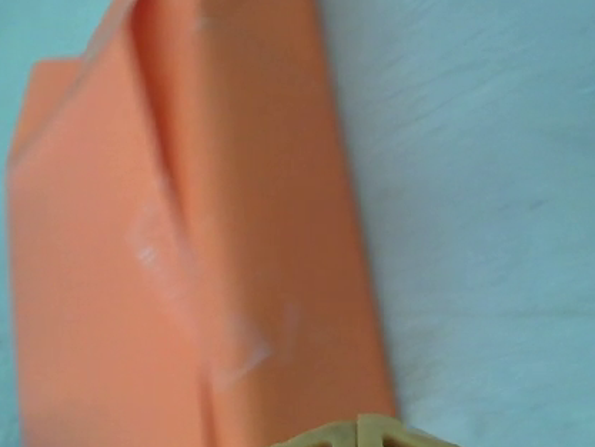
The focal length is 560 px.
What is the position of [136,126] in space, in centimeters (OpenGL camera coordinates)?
(-5.1, 3.1, -18.7)

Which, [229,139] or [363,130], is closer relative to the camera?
[229,139]

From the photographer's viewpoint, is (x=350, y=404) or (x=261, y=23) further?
(x=261, y=23)

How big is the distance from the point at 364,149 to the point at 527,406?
4.42 inches

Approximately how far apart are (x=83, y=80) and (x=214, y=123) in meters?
0.067

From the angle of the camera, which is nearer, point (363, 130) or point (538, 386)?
point (538, 386)

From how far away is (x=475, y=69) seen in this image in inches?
7.56

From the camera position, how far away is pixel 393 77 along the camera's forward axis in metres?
0.216

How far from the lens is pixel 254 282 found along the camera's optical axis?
0.171m

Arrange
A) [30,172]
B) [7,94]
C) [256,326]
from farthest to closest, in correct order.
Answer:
[7,94], [30,172], [256,326]

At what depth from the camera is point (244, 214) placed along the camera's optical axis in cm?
17.6

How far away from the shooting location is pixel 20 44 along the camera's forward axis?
1.515 ft

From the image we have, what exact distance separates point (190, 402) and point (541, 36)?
15.9 centimetres

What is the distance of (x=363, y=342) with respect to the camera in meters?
0.198

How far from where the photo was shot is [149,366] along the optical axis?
0.183 m

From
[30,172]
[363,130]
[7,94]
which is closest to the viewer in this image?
[363,130]

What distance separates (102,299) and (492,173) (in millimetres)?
143

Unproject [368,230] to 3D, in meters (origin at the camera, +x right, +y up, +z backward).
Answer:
(0.028, -0.003, -0.219)

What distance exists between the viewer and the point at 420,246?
0.665 ft

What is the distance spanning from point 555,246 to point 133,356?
14.1 cm

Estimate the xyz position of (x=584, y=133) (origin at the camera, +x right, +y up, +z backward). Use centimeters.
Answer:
(8.8, 2.8, -16.5)

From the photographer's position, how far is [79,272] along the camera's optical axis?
0.217 metres

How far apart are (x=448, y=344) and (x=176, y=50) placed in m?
0.135
